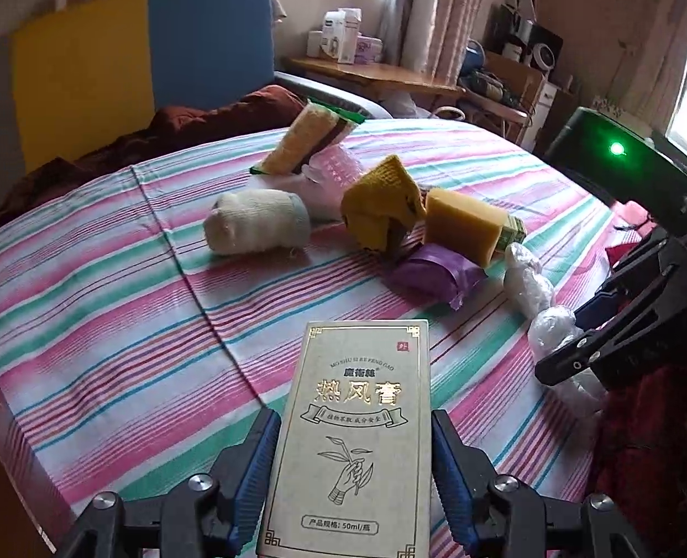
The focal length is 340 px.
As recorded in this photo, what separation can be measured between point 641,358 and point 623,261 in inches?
4.60

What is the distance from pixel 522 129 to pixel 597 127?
2.11 meters

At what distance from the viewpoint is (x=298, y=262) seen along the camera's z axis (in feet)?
0.83

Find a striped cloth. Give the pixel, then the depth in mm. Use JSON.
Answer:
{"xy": [93, 339], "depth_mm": 175}

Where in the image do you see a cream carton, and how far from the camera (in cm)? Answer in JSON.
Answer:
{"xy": [350, 438], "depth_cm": 9.9}

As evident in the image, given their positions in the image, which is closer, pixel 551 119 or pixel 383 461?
pixel 383 461

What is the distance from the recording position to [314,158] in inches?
12.15

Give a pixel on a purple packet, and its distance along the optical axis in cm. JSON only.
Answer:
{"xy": [433, 272], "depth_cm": 23.1}

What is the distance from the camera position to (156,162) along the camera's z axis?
0.36m

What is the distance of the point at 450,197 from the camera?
260 millimetres

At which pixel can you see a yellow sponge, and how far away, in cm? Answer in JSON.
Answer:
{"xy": [463, 222], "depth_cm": 25.4}

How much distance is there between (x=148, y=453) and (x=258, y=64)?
1.03 m

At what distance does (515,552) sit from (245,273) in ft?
0.75

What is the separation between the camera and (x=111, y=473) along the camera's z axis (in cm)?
11.9

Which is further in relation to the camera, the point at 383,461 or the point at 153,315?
the point at 153,315

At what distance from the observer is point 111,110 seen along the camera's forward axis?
2.081ft

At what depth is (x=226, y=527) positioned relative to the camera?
58 millimetres

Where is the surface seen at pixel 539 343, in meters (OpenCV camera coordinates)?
(0.135, 0.040, 0.203)

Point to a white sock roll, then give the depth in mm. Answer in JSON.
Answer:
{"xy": [257, 222], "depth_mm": 231}

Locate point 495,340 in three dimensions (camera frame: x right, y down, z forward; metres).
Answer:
(0.108, 0.041, 0.222)

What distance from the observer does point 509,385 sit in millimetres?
193

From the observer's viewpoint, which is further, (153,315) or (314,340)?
(153,315)
